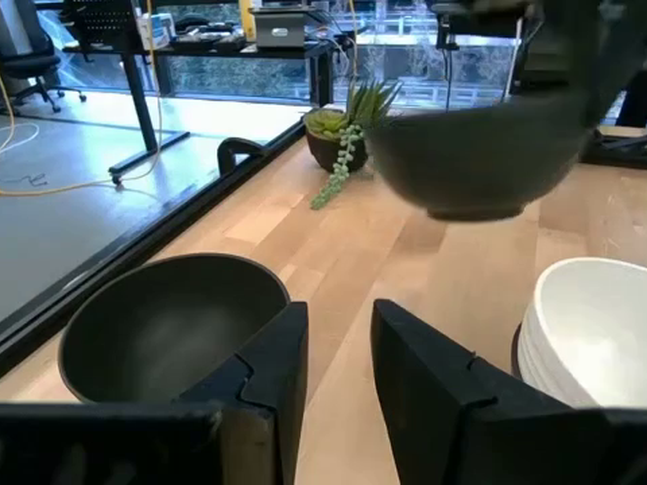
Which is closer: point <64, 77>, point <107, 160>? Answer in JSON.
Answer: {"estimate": "point <107, 160>"}
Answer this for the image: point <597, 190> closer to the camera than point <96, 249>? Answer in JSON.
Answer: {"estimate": true}
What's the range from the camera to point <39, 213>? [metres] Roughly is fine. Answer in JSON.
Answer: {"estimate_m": 2.3}
